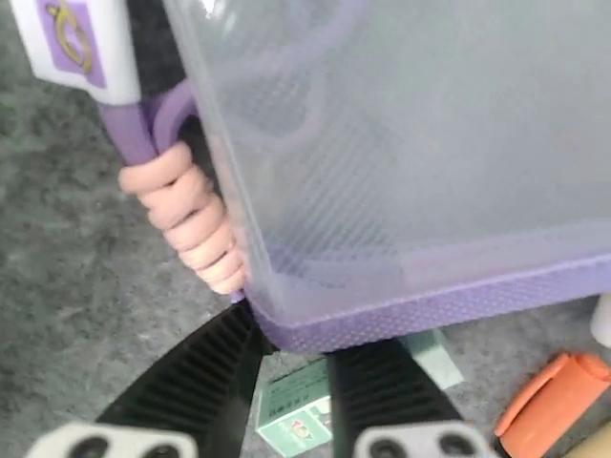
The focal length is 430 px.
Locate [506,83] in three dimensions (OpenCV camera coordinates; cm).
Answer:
(4.4, -3.3, 9.9)

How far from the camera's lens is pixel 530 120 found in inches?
4.02

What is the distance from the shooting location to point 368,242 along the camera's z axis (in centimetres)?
11.5

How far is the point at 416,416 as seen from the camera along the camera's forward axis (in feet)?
0.270

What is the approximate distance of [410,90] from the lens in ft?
0.326

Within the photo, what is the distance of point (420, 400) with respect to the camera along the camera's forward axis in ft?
0.281

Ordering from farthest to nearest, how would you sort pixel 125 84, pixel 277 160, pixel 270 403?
pixel 270 403, pixel 277 160, pixel 125 84

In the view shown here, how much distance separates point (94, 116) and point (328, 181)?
0.189 ft

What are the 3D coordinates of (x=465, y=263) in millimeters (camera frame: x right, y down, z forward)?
(41, 9, 118)

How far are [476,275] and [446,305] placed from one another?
0.027 m

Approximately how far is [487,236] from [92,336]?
0.117m

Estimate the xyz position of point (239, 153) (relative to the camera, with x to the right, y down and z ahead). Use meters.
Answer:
(-0.019, -0.019, 0.105)

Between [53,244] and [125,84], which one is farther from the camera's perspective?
[53,244]

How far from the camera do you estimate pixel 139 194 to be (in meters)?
0.095

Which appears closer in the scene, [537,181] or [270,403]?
[537,181]

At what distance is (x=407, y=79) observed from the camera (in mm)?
98

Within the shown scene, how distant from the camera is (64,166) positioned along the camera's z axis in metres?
0.107

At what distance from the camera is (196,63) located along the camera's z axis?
0.094 metres

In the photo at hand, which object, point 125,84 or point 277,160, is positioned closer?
point 125,84

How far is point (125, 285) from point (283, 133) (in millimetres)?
63

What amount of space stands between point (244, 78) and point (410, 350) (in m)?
0.081

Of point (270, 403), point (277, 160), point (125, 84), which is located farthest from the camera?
point (270, 403)
